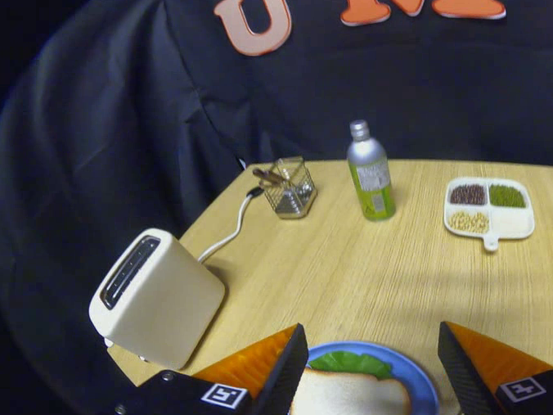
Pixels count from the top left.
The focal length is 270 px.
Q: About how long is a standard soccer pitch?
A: About 105 meters
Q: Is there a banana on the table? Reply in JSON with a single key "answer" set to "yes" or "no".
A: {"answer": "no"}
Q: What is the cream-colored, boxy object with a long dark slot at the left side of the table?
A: It is a toaster.
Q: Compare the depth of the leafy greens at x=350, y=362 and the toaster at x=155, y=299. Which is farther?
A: The toaster is further away.
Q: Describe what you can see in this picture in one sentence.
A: A wooden table in front of a dark cloth holds a toaster, a bottle, a small holder, a divided dish of grains or beans, and a blue plate with bread and greens, with my orange-and-black gripper fingers in the foreground.
